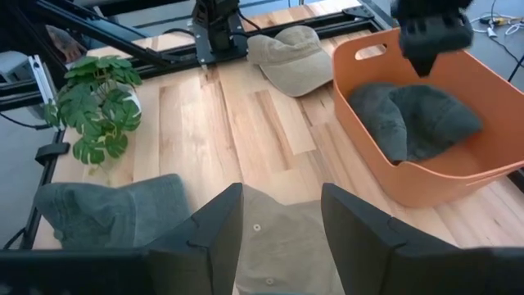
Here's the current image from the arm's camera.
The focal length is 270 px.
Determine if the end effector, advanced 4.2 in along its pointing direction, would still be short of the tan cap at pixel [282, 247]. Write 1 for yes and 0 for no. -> 1
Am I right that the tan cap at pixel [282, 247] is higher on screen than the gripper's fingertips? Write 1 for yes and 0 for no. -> 0
